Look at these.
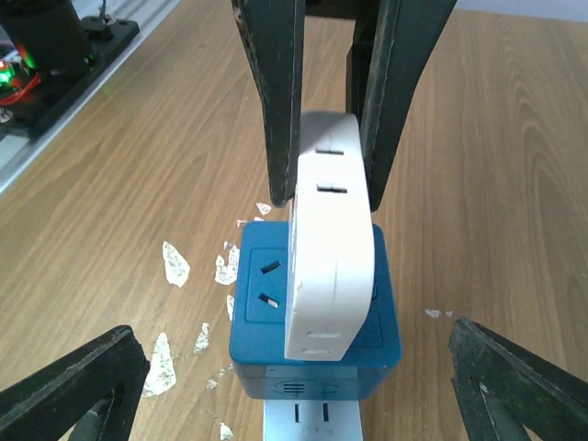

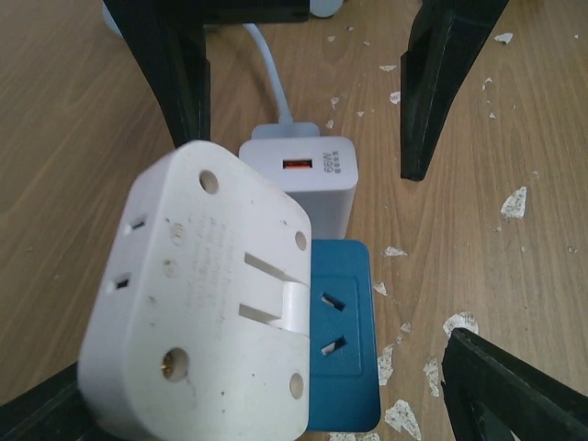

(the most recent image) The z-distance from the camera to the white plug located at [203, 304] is 7.1 cm.
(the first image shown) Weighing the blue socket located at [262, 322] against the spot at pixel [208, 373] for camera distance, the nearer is the blue socket located at [262, 322].
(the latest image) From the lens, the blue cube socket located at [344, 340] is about 10.8 cm away.
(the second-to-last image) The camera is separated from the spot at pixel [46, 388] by 6.7 cm.
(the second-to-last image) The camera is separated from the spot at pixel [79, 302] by 22.0 cm.
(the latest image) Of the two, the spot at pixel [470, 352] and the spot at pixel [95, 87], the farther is the spot at pixel [95, 87].
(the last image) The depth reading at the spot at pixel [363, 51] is 30.8 cm.
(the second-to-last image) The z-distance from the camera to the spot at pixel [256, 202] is 26.9 cm.
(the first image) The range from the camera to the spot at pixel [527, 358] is 6.9 cm.
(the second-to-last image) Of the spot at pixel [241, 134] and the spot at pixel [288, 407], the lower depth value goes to the spot at pixel [288, 407].
